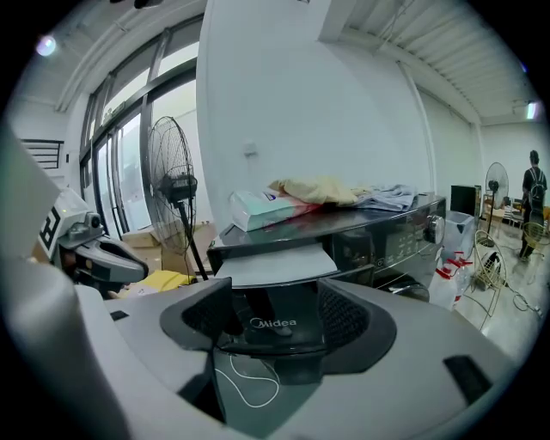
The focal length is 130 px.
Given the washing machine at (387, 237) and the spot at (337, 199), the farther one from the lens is the spot at (337, 199).
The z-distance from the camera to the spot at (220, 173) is 90.5 centimetres.
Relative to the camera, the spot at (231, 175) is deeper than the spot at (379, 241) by 72.6 centimetres.
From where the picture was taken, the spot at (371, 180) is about 89.5 centimetres away.
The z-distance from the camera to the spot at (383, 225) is 18.0 centimetres.
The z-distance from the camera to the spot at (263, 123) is 81.8 centimetres.
